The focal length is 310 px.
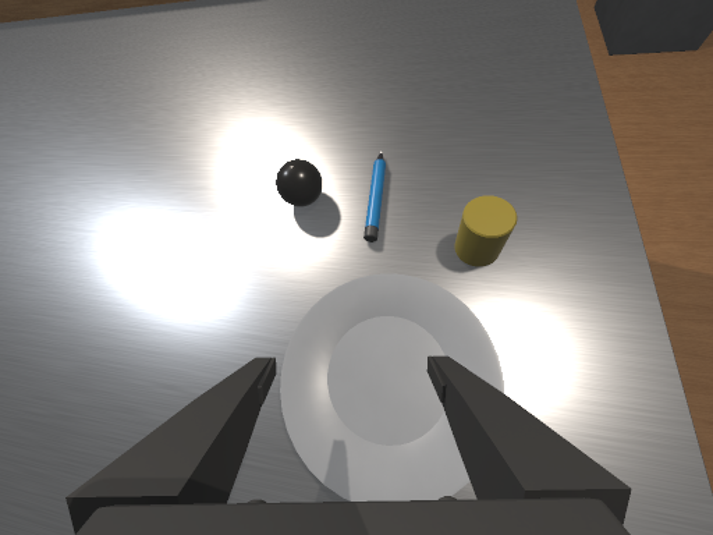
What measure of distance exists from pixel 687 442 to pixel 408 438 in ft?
0.738

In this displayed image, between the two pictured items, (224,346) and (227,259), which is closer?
(224,346)

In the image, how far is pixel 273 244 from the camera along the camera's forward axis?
40.0 cm

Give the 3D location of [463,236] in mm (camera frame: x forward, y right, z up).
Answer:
(316, 109, 32)

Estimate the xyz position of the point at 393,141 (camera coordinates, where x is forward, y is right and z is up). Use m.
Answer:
(0.450, 0.054, 0.184)

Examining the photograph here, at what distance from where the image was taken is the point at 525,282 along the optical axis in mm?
329

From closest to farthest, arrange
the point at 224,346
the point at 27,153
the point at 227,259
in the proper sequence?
1. the point at 224,346
2. the point at 227,259
3. the point at 27,153

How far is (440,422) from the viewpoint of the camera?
0.279m

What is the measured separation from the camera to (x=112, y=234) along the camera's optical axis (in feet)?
1.482

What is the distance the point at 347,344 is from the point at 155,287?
268mm

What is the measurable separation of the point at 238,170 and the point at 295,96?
0.175 metres

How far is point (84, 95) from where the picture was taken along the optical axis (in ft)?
2.100

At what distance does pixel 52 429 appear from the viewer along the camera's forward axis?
336 millimetres

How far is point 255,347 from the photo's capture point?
0.342m

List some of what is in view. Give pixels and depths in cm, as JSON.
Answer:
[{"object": "cylinder", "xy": [485, 230], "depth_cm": 29.1}, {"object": "marker", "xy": [375, 199], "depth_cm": 38.7}, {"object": "plate", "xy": [380, 388], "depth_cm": 30.1}, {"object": "ball", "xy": [298, 183], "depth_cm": 37.1}]

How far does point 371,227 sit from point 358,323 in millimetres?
116

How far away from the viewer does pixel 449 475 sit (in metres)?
0.254

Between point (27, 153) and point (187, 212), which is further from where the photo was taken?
point (27, 153)
